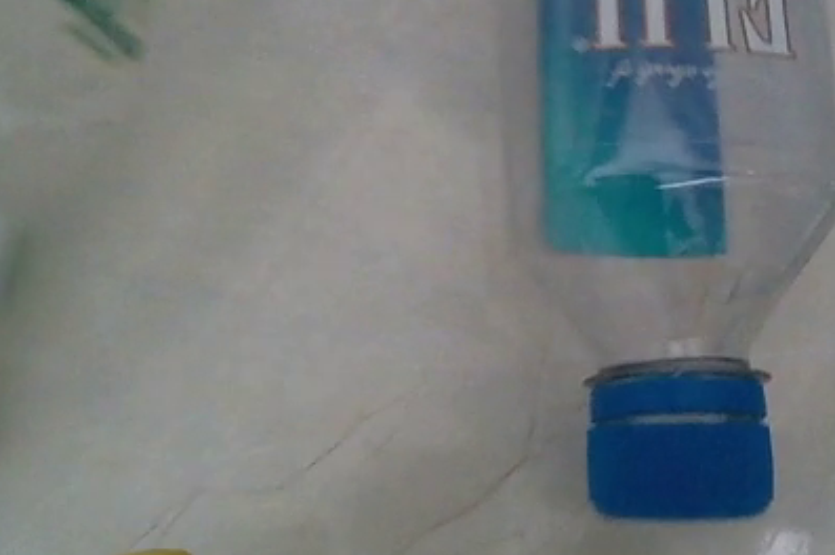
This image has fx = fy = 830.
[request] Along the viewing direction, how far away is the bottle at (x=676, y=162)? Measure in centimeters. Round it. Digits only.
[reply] 13
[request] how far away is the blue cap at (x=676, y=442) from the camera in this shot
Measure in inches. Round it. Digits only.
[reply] 5
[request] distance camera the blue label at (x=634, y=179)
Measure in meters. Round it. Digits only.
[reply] 0.13
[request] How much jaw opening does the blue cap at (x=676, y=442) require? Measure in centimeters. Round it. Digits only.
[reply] 3
